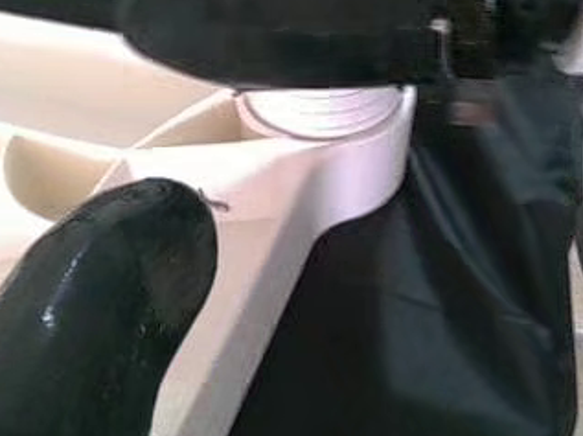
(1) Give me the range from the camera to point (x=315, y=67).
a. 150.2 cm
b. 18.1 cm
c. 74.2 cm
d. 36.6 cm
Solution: b
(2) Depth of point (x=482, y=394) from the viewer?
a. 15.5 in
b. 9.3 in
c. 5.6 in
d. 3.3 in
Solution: b
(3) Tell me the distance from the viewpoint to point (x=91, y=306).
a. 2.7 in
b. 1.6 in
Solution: a
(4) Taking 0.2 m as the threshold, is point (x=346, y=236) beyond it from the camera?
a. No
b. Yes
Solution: b
